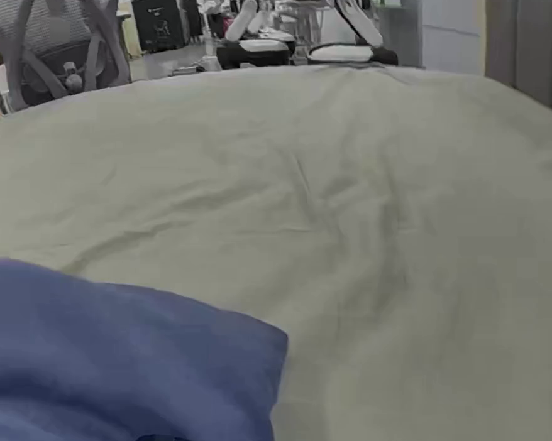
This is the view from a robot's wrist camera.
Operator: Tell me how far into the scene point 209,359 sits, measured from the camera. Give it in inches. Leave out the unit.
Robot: 4.9
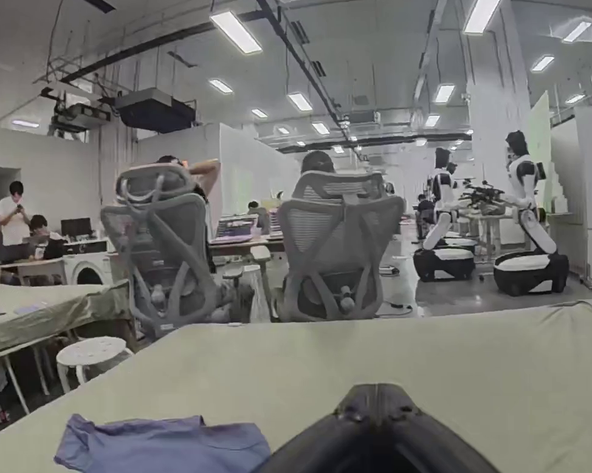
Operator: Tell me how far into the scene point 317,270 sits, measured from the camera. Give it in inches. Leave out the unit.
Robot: 55.5
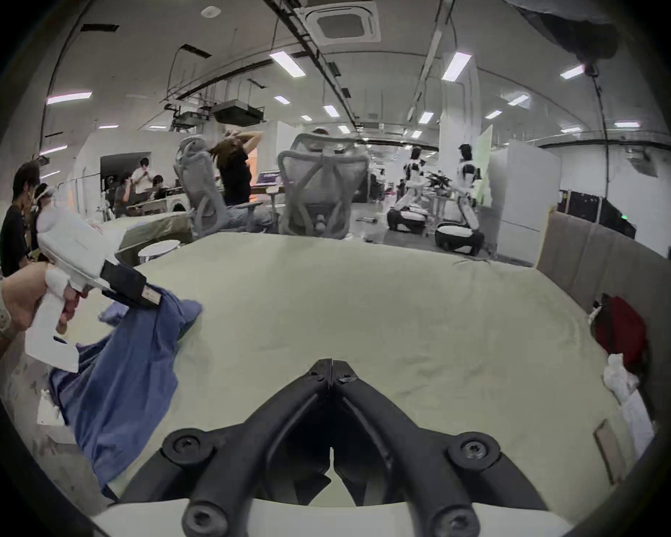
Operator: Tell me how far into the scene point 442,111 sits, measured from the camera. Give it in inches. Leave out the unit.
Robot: 182.2
